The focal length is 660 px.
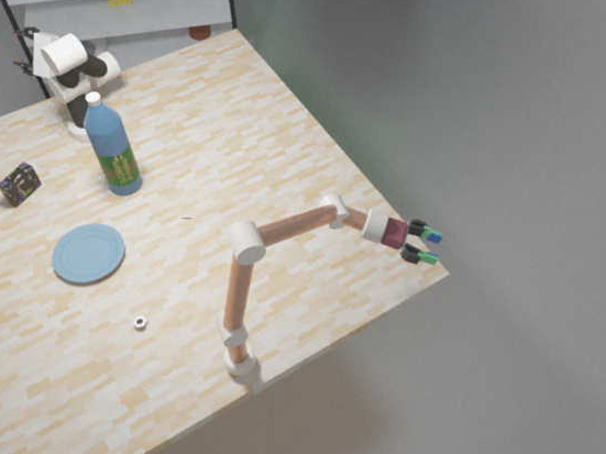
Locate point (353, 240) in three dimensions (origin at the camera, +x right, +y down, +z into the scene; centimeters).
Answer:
(13.0, 3.4, 167.0)

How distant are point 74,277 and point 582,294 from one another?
65.30 inches

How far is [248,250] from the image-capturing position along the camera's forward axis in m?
1.10

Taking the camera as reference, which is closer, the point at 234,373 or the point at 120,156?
the point at 234,373

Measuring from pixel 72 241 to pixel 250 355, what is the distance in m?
0.57

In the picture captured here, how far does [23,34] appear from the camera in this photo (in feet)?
6.32

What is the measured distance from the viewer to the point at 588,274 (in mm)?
2294

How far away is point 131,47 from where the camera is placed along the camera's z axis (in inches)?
108.77

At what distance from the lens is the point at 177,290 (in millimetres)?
1598

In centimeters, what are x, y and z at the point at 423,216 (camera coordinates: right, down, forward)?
(45.9, -4.1, 246.5)

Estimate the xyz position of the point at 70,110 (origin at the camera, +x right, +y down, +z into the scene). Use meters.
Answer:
(-0.624, -0.314, 1.821)

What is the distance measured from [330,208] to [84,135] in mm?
856

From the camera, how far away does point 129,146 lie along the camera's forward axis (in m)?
1.68

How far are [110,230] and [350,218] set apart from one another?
0.66 meters

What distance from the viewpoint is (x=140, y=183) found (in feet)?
5.84

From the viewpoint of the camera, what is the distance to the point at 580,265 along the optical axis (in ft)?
7.60

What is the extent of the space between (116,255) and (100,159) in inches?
9.50

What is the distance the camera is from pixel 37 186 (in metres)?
1.79

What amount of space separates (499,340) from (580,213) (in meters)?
0.66
